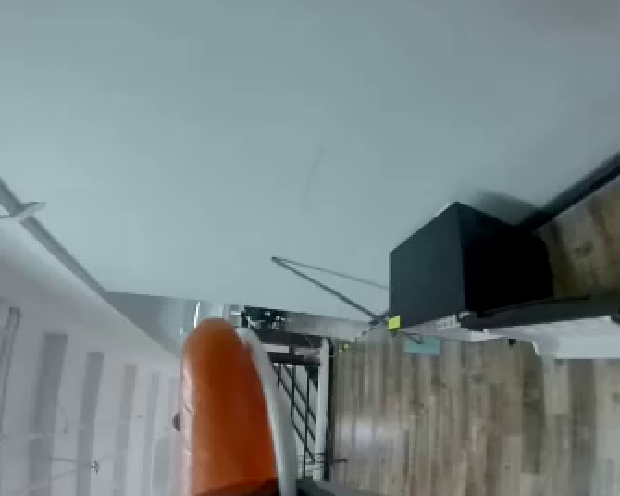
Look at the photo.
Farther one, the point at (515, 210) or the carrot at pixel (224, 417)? The point at (515, 210).
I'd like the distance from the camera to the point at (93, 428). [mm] 3145 mm.
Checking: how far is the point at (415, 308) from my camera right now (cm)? 92.7 cm.
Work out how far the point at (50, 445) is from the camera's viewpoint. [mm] 2118 mm.
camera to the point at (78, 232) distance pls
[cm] 116.8 cm.
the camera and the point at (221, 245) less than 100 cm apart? No.
